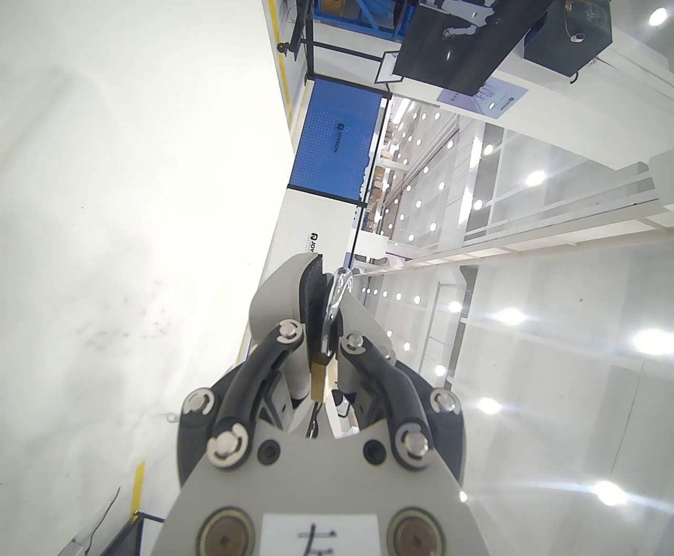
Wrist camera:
- the lock near (319, 376) z-depth: 12 cm
- closer to viewer the spot at (336, 11) vs the spot at (259, 358): the spot at (259, 358)
- depth reading for the spot at (246, 244): 48 cm
